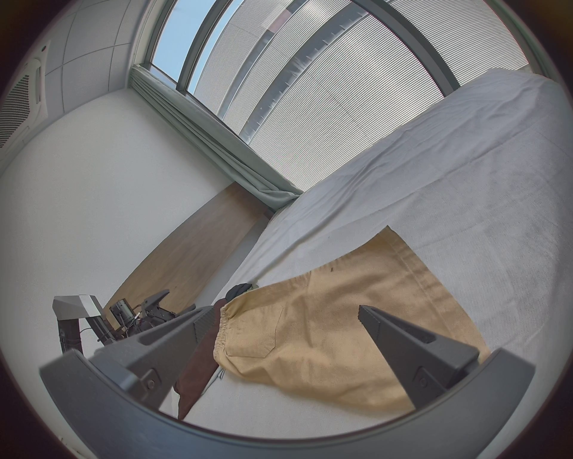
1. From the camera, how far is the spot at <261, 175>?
Approx. 1.188 meters.
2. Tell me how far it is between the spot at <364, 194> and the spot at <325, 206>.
Approx. 0.196 meters.
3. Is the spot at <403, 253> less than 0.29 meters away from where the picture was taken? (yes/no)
Yes.
